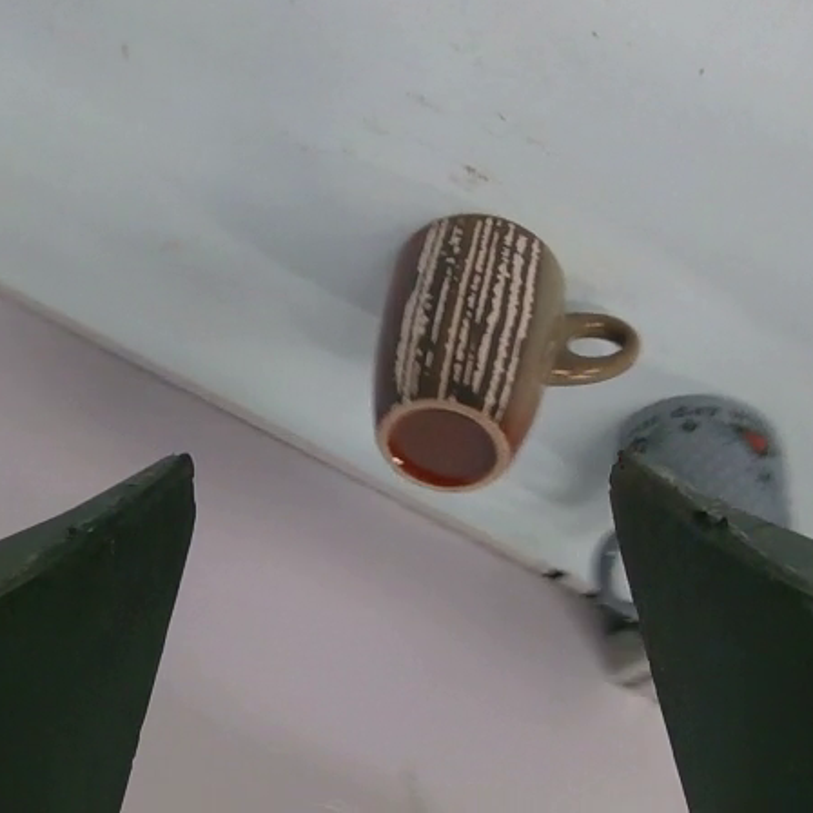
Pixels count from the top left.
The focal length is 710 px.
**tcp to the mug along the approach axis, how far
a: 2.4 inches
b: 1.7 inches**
a: 2.4 inches

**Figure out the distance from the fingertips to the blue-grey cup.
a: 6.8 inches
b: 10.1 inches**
a: 6.8 inches

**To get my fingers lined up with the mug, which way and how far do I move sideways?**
Right by 0.8 inches.

